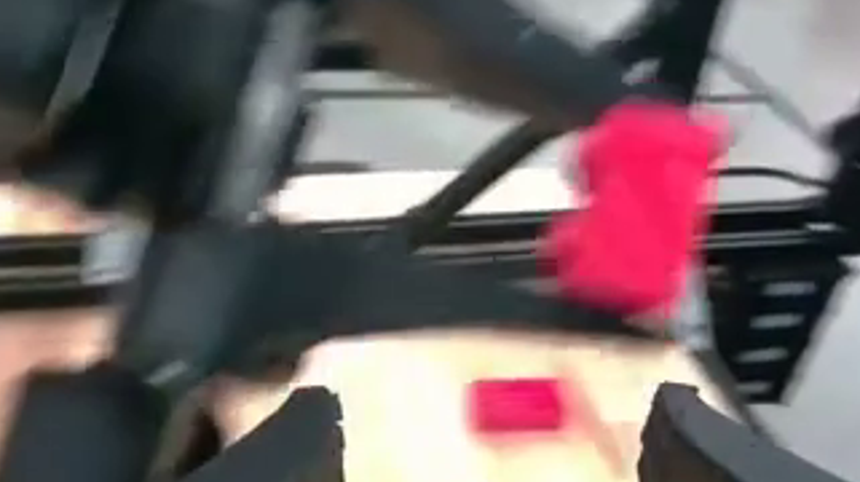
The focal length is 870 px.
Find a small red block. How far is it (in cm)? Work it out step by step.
Pixel: (510, 403)
Edge pixels: (470, 405), (563, 405)
Size in pixels = 563 − 470 = 93 px
Actual size ≈ 6.5 cm
Depth = focal length × actual size ÷ size in pixels = 870 × 6.5 ÷ 93 = 60.8 cm
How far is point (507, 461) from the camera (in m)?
0.569
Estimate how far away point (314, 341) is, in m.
0.141
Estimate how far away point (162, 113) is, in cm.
14.0
